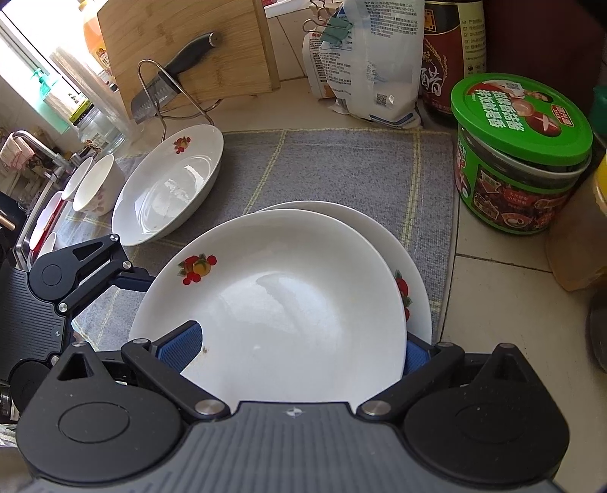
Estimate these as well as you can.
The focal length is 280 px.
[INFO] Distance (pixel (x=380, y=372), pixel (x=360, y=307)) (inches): 1.5
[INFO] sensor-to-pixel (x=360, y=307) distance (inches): 5.5
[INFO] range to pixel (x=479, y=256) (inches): 6.5
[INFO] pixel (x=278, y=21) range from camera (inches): 10.6
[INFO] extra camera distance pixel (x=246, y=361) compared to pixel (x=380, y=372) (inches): 1.9
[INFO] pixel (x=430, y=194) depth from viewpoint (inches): 7.8
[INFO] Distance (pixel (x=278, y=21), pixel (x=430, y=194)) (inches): 11.8
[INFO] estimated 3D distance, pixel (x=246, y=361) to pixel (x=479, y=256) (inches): 6.6
